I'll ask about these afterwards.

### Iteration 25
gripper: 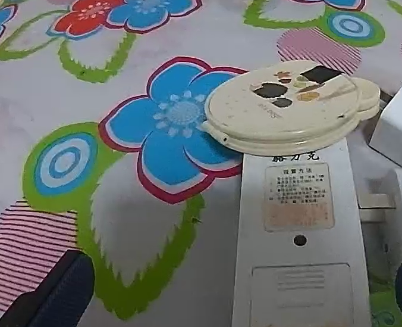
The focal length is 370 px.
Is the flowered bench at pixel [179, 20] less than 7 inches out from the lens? no
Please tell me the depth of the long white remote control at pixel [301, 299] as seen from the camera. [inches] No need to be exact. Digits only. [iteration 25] 4
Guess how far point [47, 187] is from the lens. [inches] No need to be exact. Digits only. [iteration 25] 7

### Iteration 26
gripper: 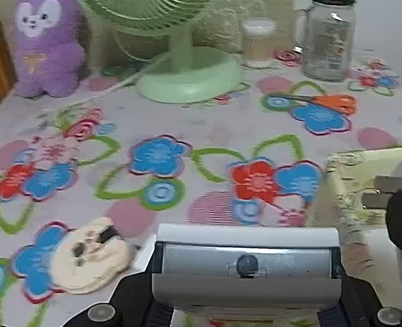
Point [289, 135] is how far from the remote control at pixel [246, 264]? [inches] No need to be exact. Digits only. 15
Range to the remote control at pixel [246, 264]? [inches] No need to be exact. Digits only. 3
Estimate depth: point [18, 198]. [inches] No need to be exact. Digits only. 16

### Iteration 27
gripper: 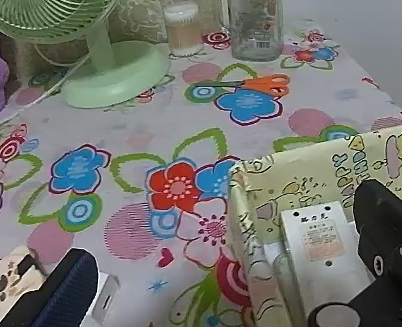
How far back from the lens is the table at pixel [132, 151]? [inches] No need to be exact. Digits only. 16
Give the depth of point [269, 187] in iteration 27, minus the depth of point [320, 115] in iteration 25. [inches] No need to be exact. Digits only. 4
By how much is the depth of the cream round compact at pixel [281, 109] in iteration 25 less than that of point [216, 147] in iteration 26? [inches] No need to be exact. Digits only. 11
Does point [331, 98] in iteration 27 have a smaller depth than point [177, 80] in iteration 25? no
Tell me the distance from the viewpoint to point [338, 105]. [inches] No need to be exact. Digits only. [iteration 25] 6
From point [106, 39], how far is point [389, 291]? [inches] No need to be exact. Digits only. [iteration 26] 24
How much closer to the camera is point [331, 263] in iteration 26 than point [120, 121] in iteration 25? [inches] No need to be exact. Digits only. 4
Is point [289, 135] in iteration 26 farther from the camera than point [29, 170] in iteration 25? yes
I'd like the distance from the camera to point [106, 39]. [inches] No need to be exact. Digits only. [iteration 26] 25
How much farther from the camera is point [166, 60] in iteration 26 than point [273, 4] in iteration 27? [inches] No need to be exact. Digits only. 5
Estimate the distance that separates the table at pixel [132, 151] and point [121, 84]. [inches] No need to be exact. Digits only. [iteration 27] 5
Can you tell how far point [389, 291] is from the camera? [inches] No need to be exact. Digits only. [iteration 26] 7
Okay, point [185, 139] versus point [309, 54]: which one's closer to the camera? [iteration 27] point [185, 139]
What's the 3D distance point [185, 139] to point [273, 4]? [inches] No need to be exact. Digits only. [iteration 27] 9
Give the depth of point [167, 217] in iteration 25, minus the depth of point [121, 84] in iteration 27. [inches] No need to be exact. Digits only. -13
